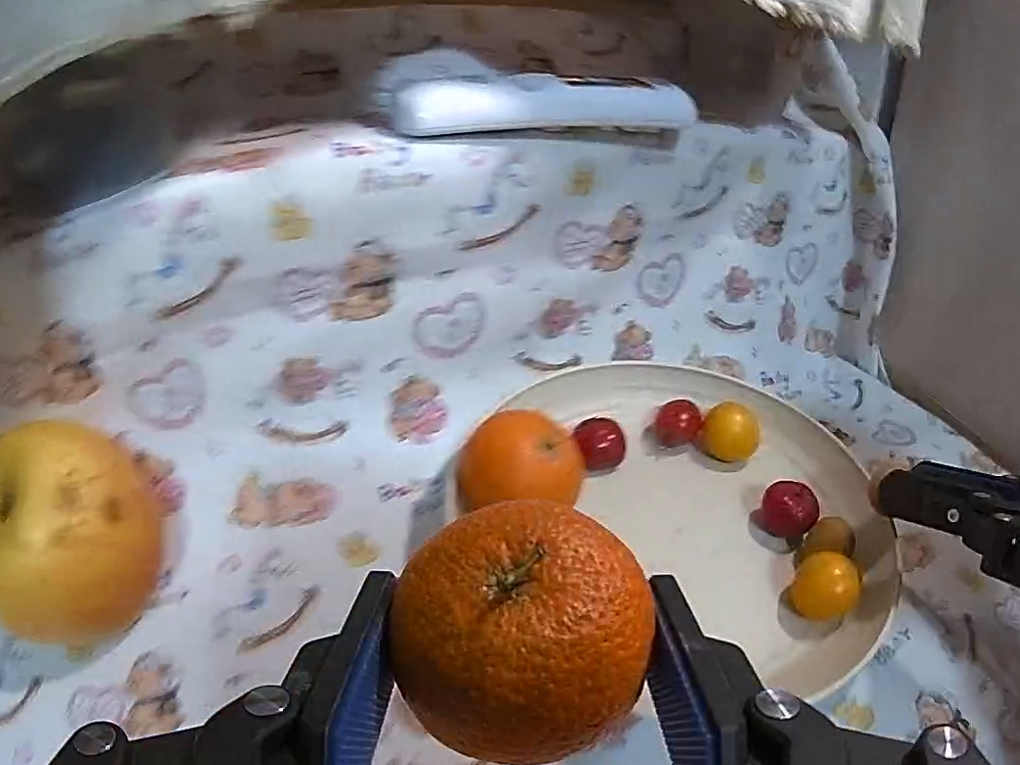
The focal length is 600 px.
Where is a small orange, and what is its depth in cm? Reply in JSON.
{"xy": [520, 452], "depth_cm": 22.8}
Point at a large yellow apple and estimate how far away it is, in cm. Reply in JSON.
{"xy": [58, 522], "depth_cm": 15.3}
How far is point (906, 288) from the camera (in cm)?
36.6
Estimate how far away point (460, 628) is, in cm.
9.0
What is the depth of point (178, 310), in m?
0.21
